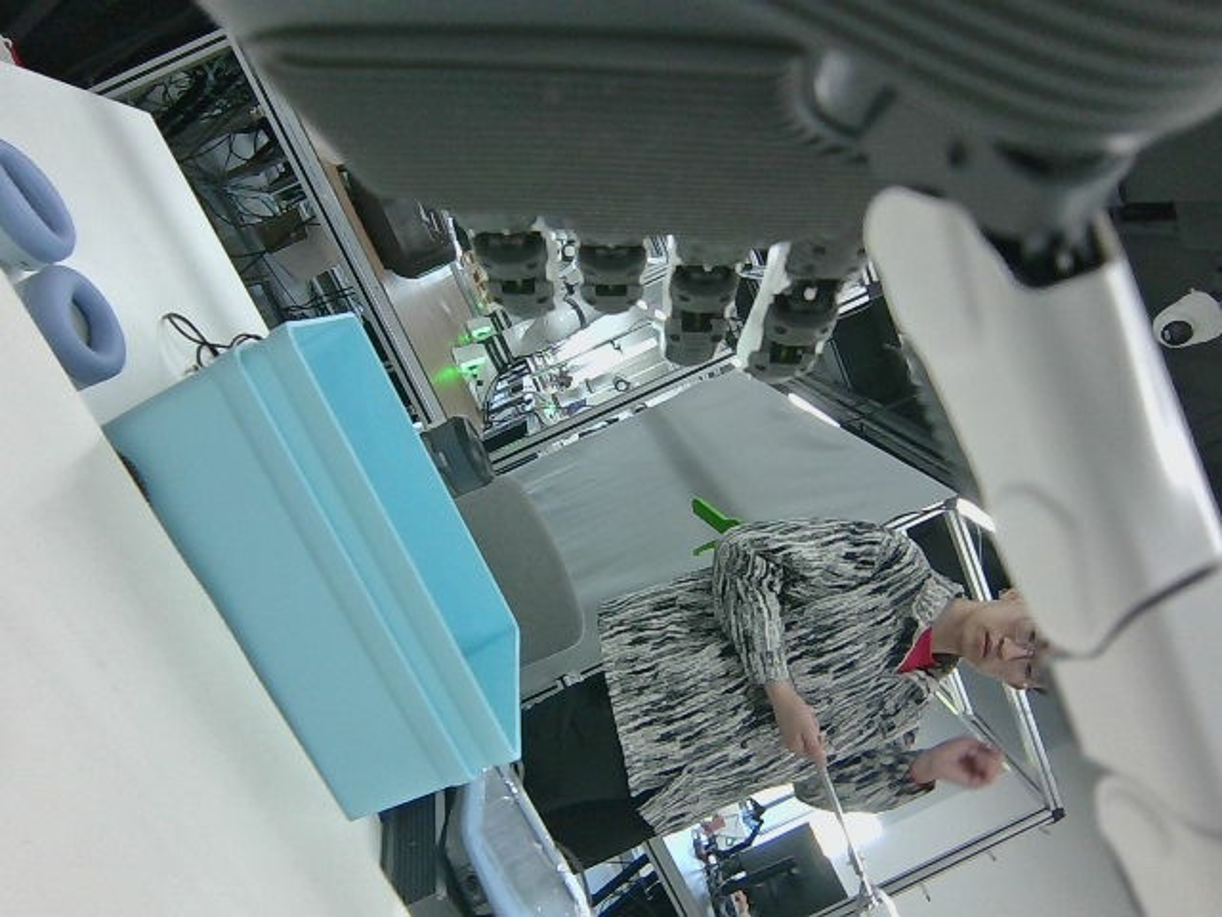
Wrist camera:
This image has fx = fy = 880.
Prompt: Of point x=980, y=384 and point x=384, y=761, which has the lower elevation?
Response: Point x=384, y=761.

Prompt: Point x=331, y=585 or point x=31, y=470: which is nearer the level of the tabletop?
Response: Point x=31, y=470.

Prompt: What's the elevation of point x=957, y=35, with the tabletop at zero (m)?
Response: About 0.299 m.

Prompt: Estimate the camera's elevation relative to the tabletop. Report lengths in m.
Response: About 0.266 m.

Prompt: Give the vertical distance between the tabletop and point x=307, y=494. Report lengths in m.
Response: About 0.086 m.

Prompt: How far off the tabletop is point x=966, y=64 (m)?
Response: About 0.300 m.

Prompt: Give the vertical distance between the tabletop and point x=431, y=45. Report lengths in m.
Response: About 0.266 m.

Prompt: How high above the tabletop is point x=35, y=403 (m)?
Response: About 0.000 m.

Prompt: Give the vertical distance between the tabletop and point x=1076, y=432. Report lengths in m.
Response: About 0.302 m.

